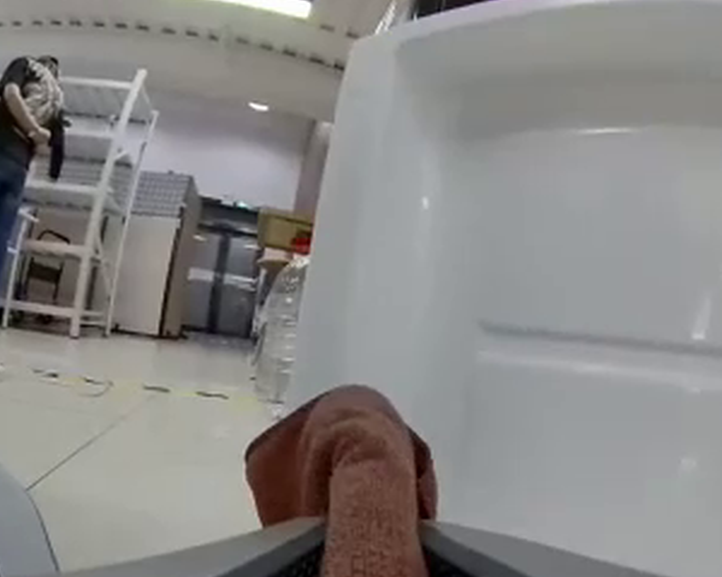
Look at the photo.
more remote of pixel <516, 491> and the cloth at <354, 551>:
pixel <516, 491>
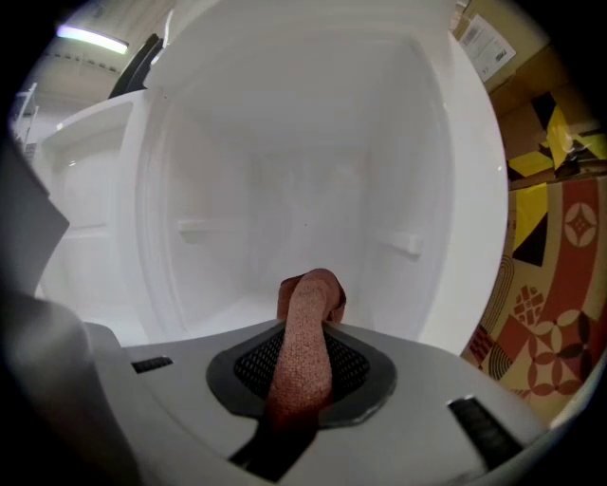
more remote of pixel <337, 328> and pixel <176, 277>:
pixel <176, 277>
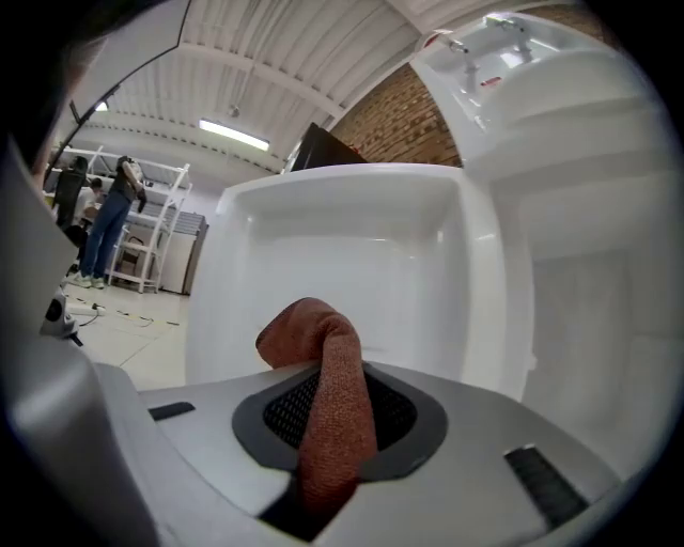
more remote of pixel <294, 126> and pixel <482, 287>:
pixel <294, 126>
